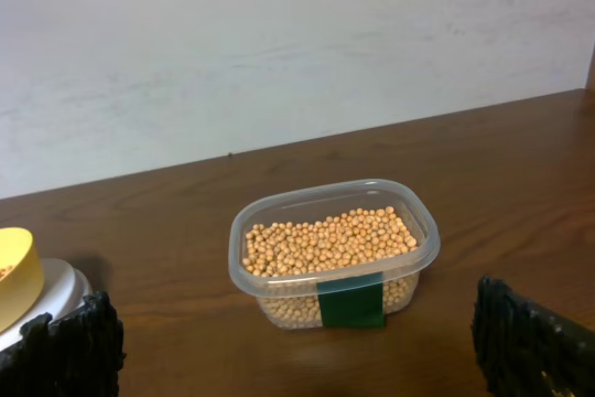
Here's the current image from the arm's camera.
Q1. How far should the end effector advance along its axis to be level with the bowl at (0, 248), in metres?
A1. roughly 0.216 metres

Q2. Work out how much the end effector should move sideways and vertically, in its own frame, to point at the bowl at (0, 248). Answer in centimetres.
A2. left: 27.8 centimetres, down: 11.6 centimetres

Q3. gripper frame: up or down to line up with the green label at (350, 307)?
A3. down

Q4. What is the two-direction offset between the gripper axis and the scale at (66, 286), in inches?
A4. left: 8.1 inches, down: 5.6 inches

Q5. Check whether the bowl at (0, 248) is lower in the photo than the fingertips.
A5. no

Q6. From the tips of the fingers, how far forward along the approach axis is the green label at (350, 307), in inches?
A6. roughly 5.3 inches

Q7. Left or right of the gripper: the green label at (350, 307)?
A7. right

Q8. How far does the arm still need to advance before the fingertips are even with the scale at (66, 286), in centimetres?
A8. roughly 19.3 centimetres

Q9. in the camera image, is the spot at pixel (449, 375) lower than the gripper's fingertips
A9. yes

